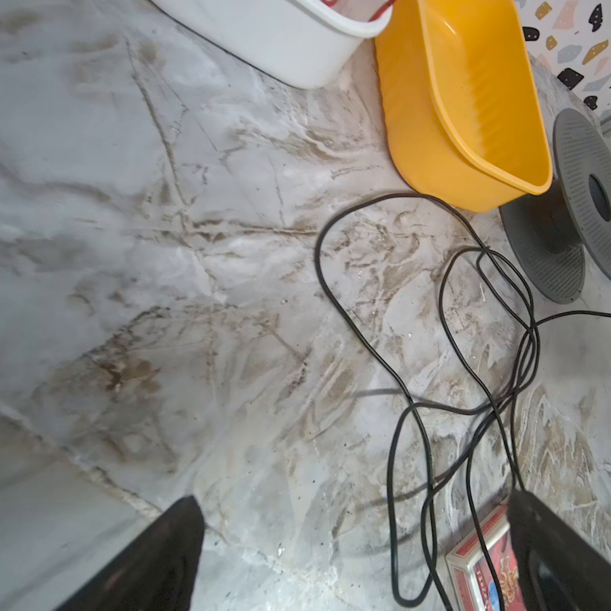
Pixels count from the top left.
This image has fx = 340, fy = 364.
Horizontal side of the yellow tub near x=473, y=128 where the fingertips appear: left
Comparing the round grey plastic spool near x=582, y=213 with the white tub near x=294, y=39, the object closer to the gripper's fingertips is the white tub.
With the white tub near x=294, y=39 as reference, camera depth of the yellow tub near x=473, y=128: farther.
